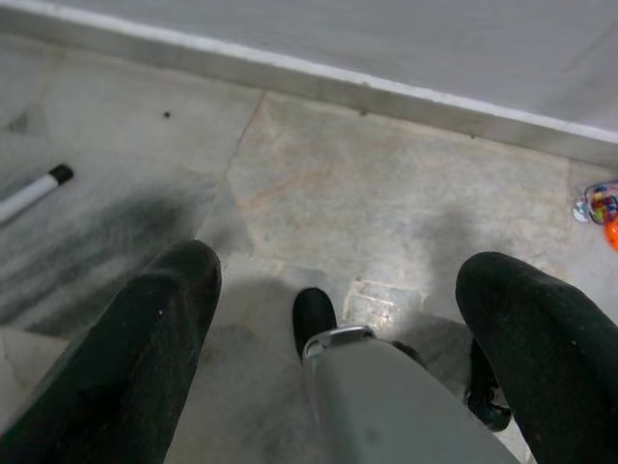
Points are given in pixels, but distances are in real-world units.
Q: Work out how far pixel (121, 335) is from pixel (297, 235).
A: roughly 60.6 centimetres
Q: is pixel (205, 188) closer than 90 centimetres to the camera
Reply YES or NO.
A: YES
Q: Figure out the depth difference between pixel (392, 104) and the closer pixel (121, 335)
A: It's 59.4 centimetres deeper.
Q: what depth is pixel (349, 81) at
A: Roughly 61.6 centimetres from the viewpoint.
